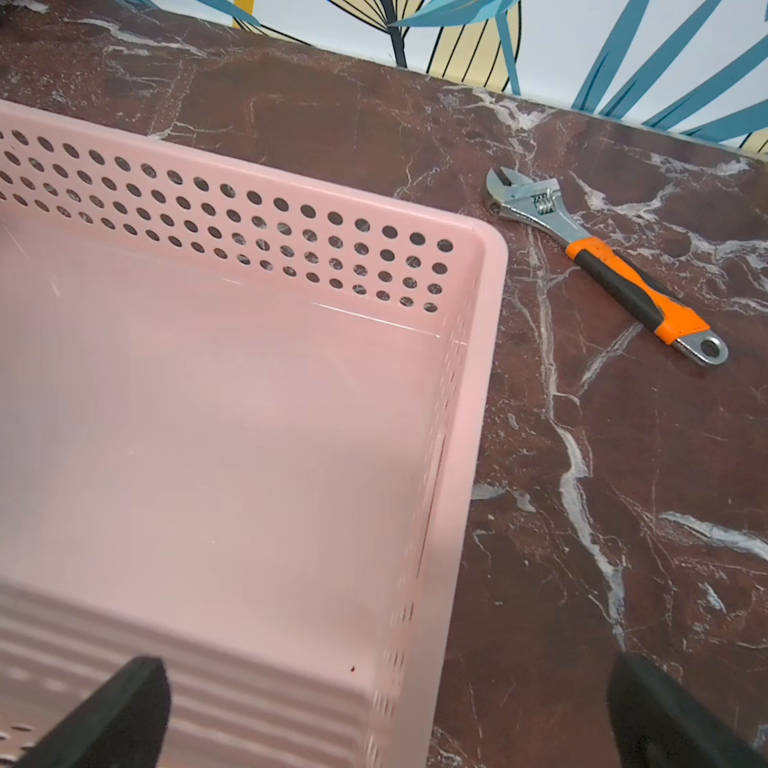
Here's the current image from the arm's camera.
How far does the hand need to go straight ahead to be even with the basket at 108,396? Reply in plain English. The basket at 108,396 lies ahead of the gripper tips, along the gripper axis, by 0.179 m.
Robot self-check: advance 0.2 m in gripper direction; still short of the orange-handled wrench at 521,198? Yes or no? yes
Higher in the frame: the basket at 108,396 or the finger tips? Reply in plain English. The basket at 108,396 is higher in the frame.
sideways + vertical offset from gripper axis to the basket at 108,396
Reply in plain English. The sideways and vertical offset from the gripper's axis to the basket at 108,396 is 0.161 m left and 0.024 m down.
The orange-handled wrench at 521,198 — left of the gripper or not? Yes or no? no
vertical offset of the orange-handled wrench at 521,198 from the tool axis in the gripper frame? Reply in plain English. To bring the jaws onto the orange-handled wrench at 521,198 vertically in the wrist view, the gripper should travel 0.064 m up.
